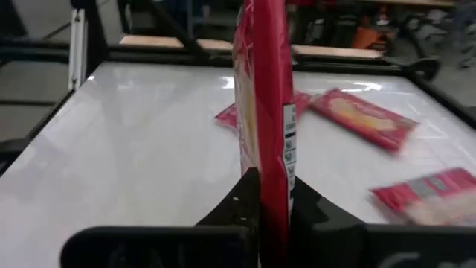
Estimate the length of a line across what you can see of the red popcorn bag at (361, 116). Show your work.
True size ~ 15.3 cm
Opposite edges: (321, 96), (405, 138)
Apparent size = sqrt((405 - 321)**2 + (138 - 96)**2) = 94 px
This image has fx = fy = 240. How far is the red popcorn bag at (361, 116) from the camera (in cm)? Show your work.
Depth = focal length * true size / apparent size = 240 * 15.3 / 94 = 39.1 cm
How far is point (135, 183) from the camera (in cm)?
28.1
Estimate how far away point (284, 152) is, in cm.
7.1
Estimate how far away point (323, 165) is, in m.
0.330
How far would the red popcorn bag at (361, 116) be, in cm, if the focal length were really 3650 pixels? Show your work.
Depth = focal length * true size / apparent size = 3650 * 15.3 / 94 = 594.1 cm
